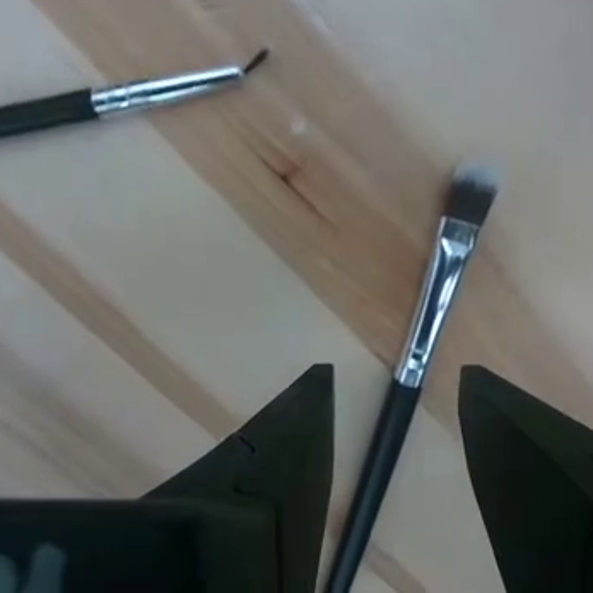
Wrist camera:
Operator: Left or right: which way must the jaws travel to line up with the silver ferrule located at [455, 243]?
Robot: Pretty sure it's right.
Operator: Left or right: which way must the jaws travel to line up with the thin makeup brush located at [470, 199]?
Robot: Pretty sure it's right.
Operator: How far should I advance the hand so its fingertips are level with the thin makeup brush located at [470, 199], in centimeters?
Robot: Roughly 2.4cm.
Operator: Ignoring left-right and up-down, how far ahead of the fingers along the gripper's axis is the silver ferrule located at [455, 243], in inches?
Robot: 0.9in or so.
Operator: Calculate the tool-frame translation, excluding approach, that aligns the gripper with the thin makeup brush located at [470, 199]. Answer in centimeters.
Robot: You'd move 1.7cm to the right and 3.2cm up.
